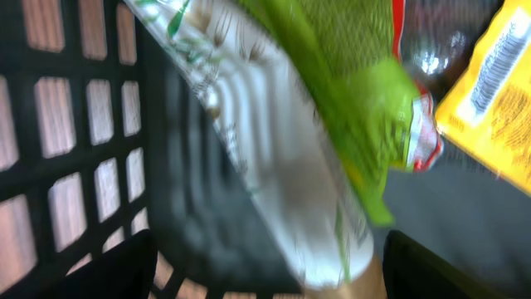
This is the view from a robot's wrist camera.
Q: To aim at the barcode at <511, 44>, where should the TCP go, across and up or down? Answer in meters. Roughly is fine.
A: Right: 0.11 meters, up: 0.06 meters.
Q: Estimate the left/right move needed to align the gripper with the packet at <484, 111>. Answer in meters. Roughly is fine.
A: Right: 0.10 meters.
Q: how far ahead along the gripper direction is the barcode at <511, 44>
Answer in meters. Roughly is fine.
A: 0.06 meters.
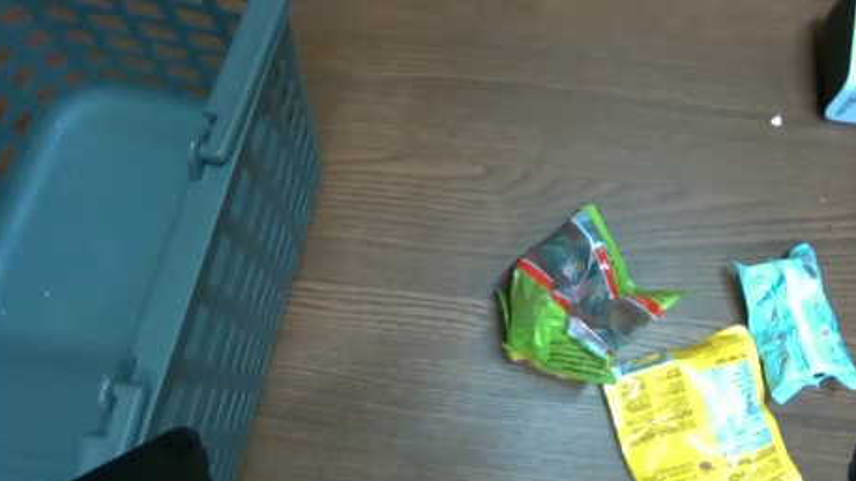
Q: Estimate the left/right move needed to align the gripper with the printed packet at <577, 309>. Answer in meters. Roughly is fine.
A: Right: 0.04 meters.
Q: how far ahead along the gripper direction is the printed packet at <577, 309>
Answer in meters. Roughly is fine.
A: 0.33 meters.
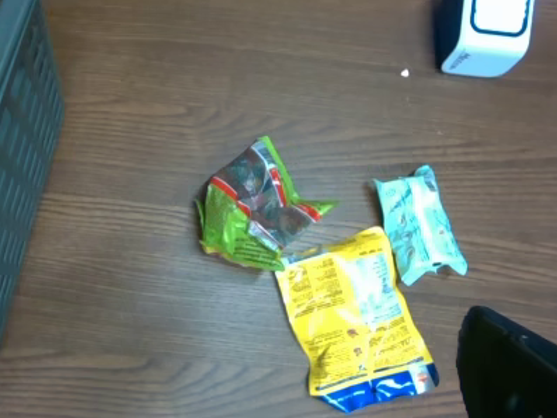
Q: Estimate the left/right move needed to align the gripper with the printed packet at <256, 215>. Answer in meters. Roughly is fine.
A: Right: 0.04 meters.
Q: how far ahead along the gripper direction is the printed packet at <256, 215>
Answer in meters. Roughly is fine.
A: 0.33 meters.
